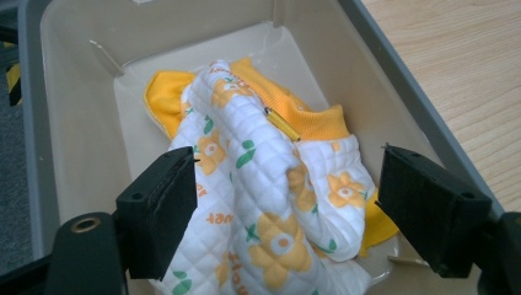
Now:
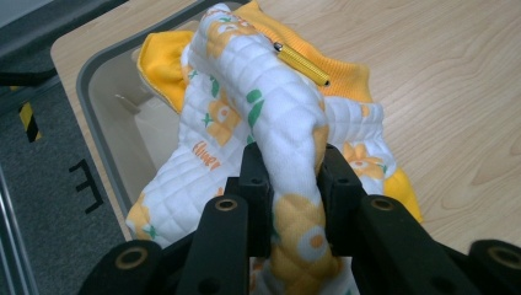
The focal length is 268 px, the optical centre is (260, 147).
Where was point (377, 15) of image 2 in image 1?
[458, 10]
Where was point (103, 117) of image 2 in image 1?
[57, 61]
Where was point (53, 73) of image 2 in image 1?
hidden
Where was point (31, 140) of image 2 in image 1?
[12, 104]
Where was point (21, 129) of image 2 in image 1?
[4, 90]
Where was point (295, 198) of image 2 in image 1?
moved
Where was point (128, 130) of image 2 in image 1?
[97, 93]
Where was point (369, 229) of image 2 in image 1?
on the gripper
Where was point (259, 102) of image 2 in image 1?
moved
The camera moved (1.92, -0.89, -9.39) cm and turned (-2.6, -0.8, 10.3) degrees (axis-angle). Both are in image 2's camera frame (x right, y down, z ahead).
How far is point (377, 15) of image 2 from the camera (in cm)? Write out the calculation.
Same point in image 1: (458, 10)
Lens distortion: small
Without the rotation = (458, 10) rotated by (2.6, 0.8, -10.3) degrees = (439, -42)
Disparity in x = 439 − 377 = 62 px
Pixels from centre = 439 − 260 = 179 px
Depth = (focal length × move right − pixels from centre × move ahead) ÷ disparity = (268 × 1.92 − 179 × (-9.39)) ÷ 62 = (514.56 − (-1680.81)) ÷ 62 = 2195.37 ÷ 62 = 35.4 cm
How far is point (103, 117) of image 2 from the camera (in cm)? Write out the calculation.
Same point in image 1: (57, 61)
Lens distortion: small
Without the rotation = (57, 61) rotated by (2.6, 0.8, -10.3) degrees = (47, 86)
Disparity in x = 47 − 103 = -56 px
Pixels from centre = 47 − 260 = -213 px
Depth = (focal length × move right − pixels from centre × move ahead) ÷ disparity = (268 × 1.92 − (-213) × (-9.39)) ÷ (-56) = (514.56 − 2000.07) ÷ (-56) = -1485.51 ÷ (-56) = 26.5 cm
